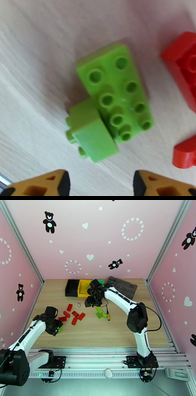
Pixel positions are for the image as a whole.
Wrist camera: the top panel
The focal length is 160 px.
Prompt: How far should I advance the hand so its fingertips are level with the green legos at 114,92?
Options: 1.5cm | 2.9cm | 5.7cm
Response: 2.9cm

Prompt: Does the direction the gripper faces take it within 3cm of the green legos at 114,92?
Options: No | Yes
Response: No

